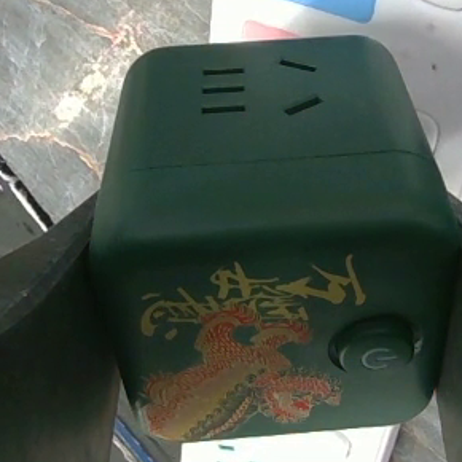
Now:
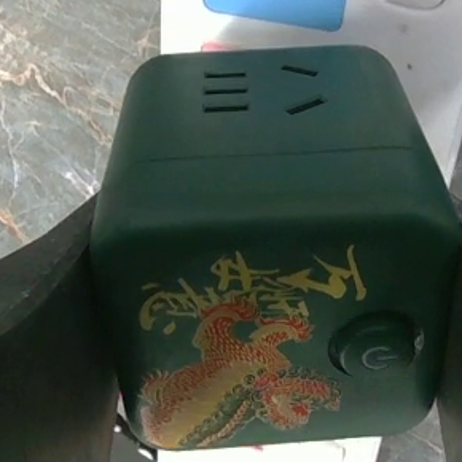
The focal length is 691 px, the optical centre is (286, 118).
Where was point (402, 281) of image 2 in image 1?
moved
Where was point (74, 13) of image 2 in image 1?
out of view
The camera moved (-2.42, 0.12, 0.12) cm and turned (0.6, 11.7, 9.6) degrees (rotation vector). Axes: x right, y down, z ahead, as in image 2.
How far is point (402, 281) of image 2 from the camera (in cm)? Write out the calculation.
In image 1: it moved, so can't triangulate
Estimated depth ≈ 10.4 cm
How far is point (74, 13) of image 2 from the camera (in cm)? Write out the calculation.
In image 1: out of view, so can't triangulate
Estimated depth ≈ 20.9 cm
